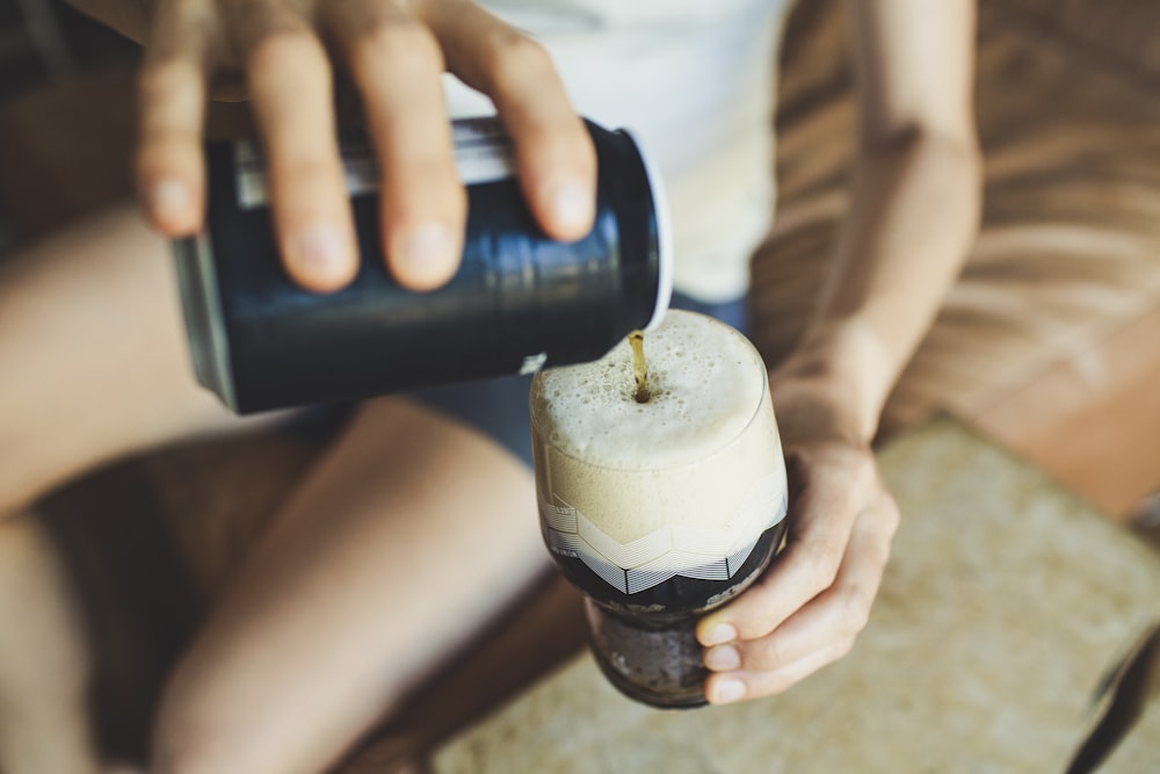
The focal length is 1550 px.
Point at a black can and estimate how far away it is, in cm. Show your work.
Pixel: (400, 324)
Endpoints: (185, 313), (668, 251)
Apparent size = sqrt((668 - 185)^2 + (313 - 251)^2) = 487 px
Physical size: about 12.3 cm
Depth = focal length * physical size / apparent size = 1550 * 12.3 / 487 = 39.1 cm
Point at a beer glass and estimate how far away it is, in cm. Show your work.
Pixel: (659, 496)
Endpoints: (645, 701), (673, 311)
Apparent size = sqrt((673 - 645)^2 + (701 - 311)^2) = 391 px
Physical size: about 11.5 cm
Depth = focal length * physical size / apparent size = 1550 * 11.5 / 391 = 45.6 cm
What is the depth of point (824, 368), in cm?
56.2
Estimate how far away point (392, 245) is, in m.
0.38
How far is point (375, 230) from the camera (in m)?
0.38
